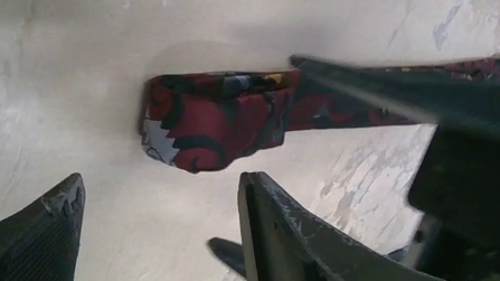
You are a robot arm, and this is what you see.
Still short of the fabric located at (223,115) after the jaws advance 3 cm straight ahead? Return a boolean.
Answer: True
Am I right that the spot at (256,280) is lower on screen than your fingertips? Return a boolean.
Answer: True
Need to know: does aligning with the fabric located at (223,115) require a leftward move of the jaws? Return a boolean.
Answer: False
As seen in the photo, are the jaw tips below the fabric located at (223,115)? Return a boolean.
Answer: True
